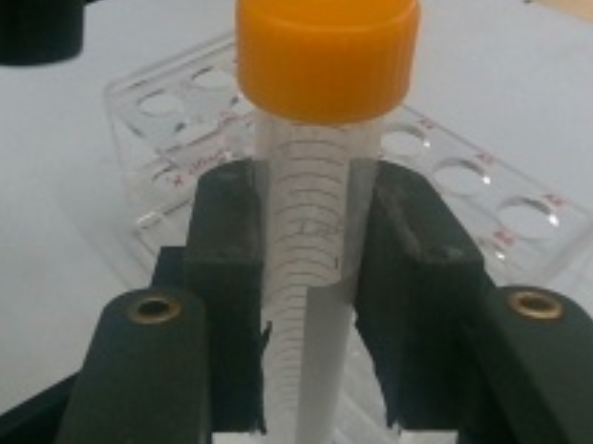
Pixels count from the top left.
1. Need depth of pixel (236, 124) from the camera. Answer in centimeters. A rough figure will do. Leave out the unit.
22
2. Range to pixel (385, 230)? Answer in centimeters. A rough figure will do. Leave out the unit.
8
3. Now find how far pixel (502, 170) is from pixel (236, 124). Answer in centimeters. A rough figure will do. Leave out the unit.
9
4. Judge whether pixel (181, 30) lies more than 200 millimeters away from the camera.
yes
